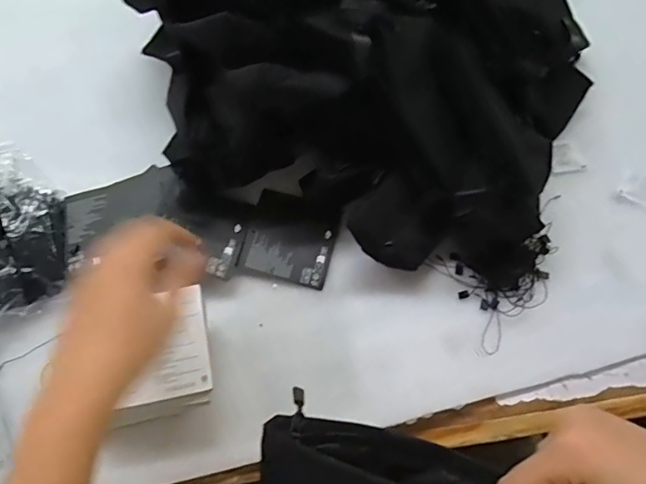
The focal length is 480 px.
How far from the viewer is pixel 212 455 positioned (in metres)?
0.40

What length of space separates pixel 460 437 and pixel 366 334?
117mm

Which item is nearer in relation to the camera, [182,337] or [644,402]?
[182,337]

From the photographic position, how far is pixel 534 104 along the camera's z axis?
47.3 cm

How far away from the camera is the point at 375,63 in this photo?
43.2 centimetres

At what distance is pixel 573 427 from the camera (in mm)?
264

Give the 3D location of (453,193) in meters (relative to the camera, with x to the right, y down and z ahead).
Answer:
(0.118, -0.044, 0.449)

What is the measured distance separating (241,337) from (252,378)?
4.0cm

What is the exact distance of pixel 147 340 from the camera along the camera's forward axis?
0.28 meters

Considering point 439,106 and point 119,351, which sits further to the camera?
point 439,106

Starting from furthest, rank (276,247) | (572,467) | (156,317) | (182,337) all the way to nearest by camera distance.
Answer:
(276,247), (182,337), (156,317), (572,467)

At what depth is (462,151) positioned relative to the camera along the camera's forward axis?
45.0 centimetres

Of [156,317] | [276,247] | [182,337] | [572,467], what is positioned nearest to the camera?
[572,467]

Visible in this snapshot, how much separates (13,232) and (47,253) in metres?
0.03

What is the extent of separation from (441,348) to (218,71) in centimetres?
33.6

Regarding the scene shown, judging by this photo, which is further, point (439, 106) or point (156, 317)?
point (439, 106)

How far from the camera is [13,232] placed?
430mm

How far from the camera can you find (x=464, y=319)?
46.8 cm

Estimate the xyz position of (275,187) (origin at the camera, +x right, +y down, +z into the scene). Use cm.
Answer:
(-5.2, -5.8, 51.4)

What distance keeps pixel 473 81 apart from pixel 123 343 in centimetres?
37.9

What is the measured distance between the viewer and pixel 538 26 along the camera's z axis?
462mm

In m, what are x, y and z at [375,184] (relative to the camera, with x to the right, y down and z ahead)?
(0.050, -0.055, 0.464)

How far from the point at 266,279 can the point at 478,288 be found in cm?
20.6
